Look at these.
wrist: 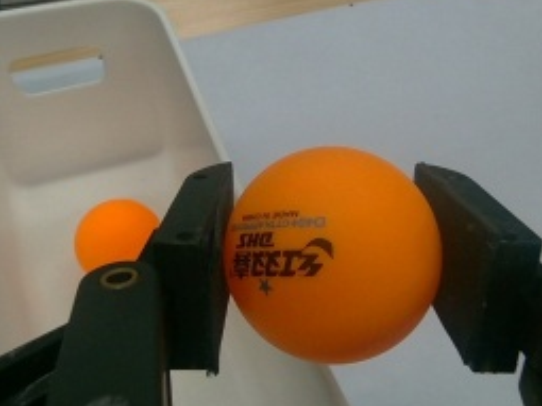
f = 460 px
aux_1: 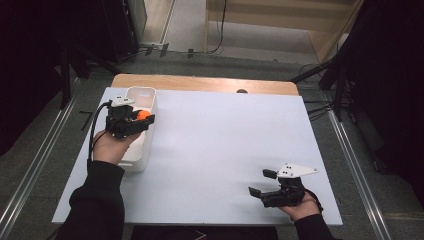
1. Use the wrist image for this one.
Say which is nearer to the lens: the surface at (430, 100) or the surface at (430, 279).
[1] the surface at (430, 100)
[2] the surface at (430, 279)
[2] the surface at (430, 279)
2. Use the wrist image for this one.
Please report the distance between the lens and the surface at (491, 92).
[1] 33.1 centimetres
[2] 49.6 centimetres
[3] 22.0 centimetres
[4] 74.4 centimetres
[1] 33.1 centimetres
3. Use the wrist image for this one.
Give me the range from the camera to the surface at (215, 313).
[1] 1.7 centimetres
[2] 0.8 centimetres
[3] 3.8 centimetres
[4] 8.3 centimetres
[4] 8.3 centimetres
